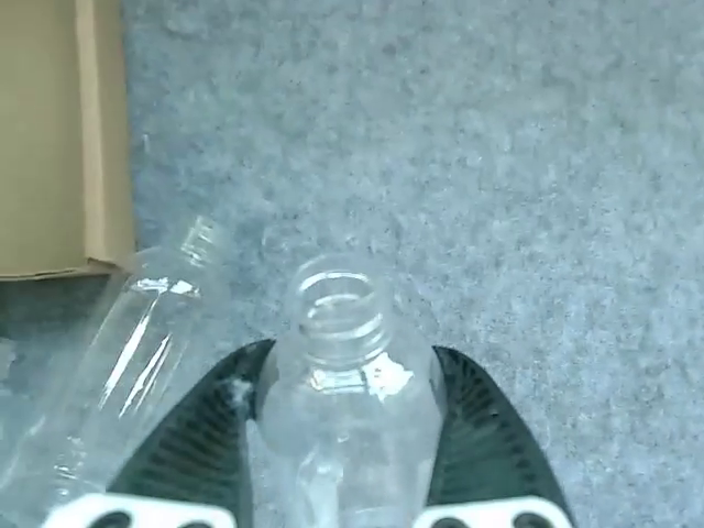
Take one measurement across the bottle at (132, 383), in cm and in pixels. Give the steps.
Actual size ~ 3.4 cm
Edges: (82, 355), (161, 400)
Size in the image = sqrt((161 - 82)**2 + (400 - 355)**2) = 91 px
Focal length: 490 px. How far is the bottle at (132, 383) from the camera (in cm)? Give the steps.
Distance from the camera = focal length * actual size / size in the image = 490 * 3.4 / 91 = 18.3 cm
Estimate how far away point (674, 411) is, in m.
0.222
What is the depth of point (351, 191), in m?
0.213
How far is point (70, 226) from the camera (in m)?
0.193
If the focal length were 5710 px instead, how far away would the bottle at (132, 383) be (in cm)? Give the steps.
Distance from the camera = focal length * actual size / size in the image = 5710 * 3.4 / 91 = 213.3 cm
